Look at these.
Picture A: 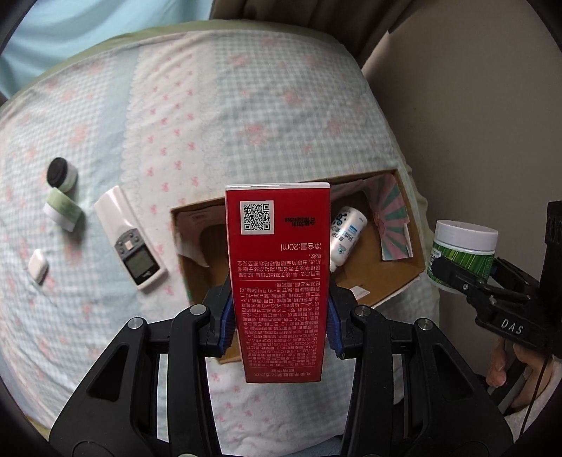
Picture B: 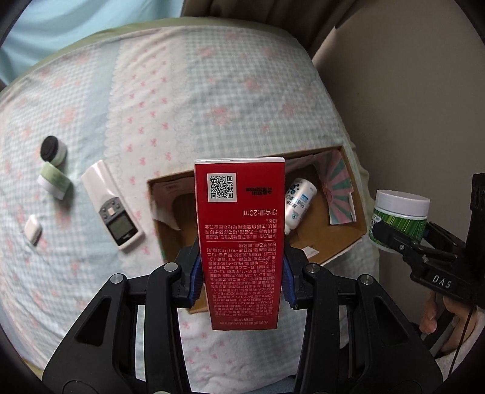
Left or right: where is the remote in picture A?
Left

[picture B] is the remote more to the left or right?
Left

